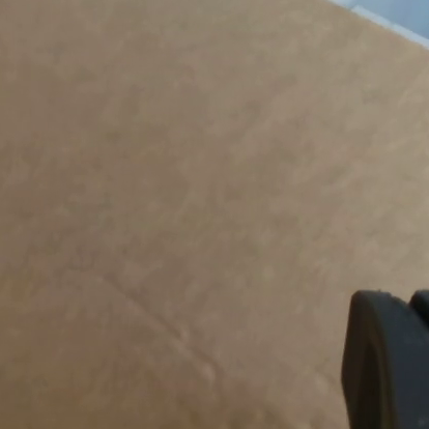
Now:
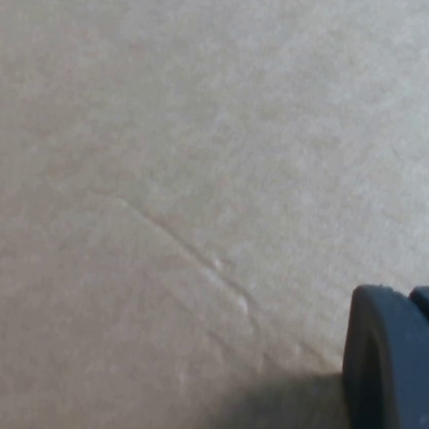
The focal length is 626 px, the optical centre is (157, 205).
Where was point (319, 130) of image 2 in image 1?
[279, 209]
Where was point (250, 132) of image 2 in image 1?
[216, 211]
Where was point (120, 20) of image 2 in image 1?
[99, 112]
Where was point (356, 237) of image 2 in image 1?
[314, 308]
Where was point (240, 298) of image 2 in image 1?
[207, 367]
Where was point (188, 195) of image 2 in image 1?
[159, 270]
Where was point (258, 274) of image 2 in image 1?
[223, 343]
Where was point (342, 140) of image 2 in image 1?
[300, 218]
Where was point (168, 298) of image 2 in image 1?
[139, 368]
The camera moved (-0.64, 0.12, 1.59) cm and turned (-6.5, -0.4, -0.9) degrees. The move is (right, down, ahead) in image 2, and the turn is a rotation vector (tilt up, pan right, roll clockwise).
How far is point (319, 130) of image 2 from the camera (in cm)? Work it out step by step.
Match in image 1: (279, 209)
Lens distortion: small
Without the rotation = (279, 209) rotated by (6.5, 0.4, 0.9) degrees = (285, 140)
Shift in x = 285 − 319 = -34 px
Pixels from centre = 285 − 157 = 128 px
Depth = (focal length × move right − pixels from centre × move ahead) ÷ shift = (626 × (-0.64) − 128 × 1.59) ÷ (-34) = (-400.64 − 203.52) ÷ (-34) = -604.16 ÷ (-34) = 17.8 cm
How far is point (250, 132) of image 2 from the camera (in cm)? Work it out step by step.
Match in image 1: (216, 211)
Lens distortion: small
Without the rotation = (216, 211) rotated by (6.5, 0.4, 0.9) degrees = (221, 141)
Shift in x = 221 − 250 = -29 px
Pixels from centre = 221 − 157 = 64 px
Depth = (focal length × move right − pixels from centre × move ahead) ÷ shift = (626 × (-0.64) − 64 × 1.59) ÷ (-29) = (-400.64 − 101.76) ÷ (-29) = -502.4 ÷ (-29) = 17.3 cm
